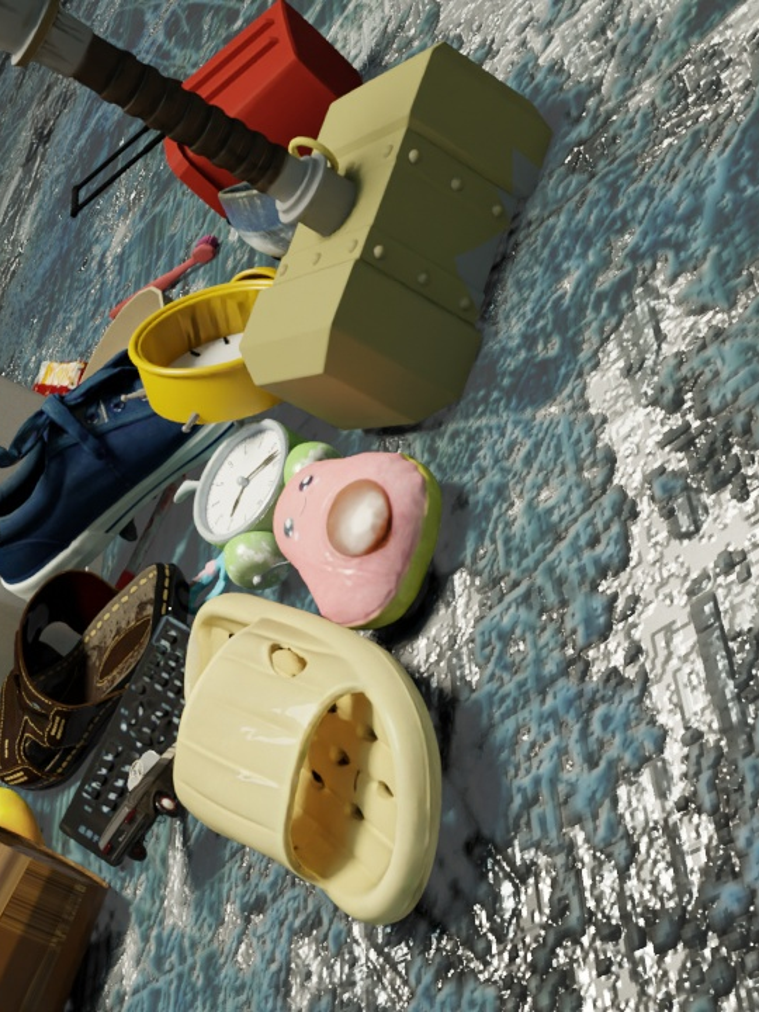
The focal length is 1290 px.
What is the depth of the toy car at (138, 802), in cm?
70.8
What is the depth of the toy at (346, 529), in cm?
64.5
